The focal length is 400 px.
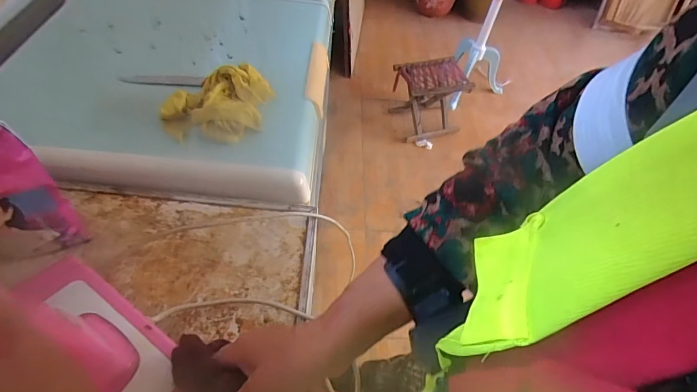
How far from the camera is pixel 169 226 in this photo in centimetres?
53.3

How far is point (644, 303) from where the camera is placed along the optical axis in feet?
0.492

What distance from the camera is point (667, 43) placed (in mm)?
194

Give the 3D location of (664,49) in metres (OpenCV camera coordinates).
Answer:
(0.152, -0.071, 0.193)

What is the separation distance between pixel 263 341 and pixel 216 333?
6.79 inches

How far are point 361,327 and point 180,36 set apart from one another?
0.687 m

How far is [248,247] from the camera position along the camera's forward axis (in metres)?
0.526

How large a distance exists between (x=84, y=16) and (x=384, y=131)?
4.669ft

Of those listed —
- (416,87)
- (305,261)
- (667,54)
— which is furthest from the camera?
(416,87)

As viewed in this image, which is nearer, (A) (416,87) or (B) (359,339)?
(B) (359,339)

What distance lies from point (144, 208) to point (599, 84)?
21.02 inches

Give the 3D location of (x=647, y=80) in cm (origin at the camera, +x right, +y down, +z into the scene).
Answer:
(14.6, -5.6, 19.7)

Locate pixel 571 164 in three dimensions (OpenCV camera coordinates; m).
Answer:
(0.138, -0.019, 0.250)

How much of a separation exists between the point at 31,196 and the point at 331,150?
4.645 ft

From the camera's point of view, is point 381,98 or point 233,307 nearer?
point 233,307

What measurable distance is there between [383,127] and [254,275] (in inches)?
63.96

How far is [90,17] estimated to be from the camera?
2.482 ft

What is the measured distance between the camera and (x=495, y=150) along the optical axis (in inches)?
12.44

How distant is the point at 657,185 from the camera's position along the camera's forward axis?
0.496 ft

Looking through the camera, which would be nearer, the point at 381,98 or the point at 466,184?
the point at 466,184

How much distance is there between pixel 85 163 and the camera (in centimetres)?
55.9

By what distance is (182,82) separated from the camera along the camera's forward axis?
26.49 inches

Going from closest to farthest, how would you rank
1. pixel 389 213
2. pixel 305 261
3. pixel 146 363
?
pixel 146 363
pixel 305 261
pixel 389 213
